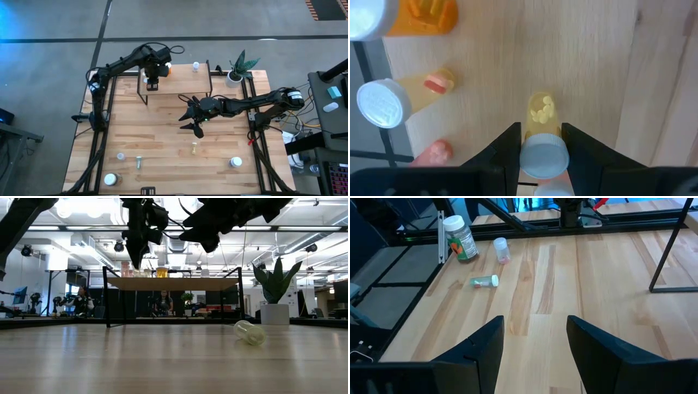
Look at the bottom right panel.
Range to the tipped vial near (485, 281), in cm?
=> 41.0 centimeters
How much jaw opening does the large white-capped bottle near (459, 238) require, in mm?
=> 63 millimeters
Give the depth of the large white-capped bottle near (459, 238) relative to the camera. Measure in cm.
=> 43.9 centimeters
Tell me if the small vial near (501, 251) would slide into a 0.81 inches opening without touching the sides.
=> no
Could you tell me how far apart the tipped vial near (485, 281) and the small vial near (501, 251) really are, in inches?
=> 3.5 inches
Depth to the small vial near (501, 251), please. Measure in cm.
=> 44.0 centimeters
